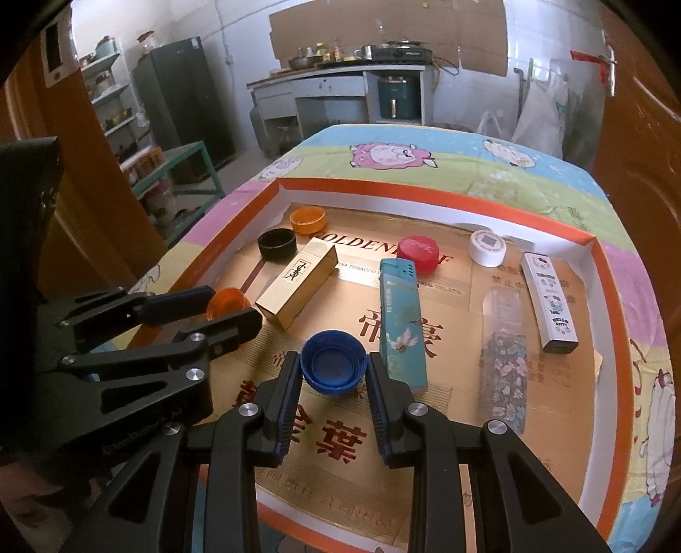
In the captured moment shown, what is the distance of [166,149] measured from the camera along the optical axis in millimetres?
1795

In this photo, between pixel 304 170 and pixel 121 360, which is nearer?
pixel 121 360

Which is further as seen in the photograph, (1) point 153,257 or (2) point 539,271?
(1) point 153,257

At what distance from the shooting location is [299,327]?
0.518 ft

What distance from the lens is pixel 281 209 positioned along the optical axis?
25.0 centimetres

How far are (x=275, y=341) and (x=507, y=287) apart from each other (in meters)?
0.158

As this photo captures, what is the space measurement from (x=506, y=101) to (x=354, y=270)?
1.898 metres

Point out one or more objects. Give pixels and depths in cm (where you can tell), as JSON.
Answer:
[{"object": "stove", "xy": [400, 52]}, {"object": "dark fridge", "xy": [183, 98], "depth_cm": 160.5}, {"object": "grey counter", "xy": [323, 91], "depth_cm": 126.2}]

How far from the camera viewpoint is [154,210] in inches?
60.93

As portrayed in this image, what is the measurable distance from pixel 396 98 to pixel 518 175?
1.384m

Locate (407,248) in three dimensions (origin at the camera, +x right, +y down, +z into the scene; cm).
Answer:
(4.9, -2.9, 17.4)

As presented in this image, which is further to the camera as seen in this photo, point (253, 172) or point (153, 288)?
point (253, 172)

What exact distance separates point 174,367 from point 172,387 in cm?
2.1

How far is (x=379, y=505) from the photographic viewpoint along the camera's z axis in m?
0.091

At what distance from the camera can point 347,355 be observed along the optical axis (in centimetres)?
12.2

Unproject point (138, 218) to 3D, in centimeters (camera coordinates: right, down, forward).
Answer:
(-21.1, -7.8, 21.6)

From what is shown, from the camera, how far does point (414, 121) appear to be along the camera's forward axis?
127.7 centimetres

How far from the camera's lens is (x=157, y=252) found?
248mm
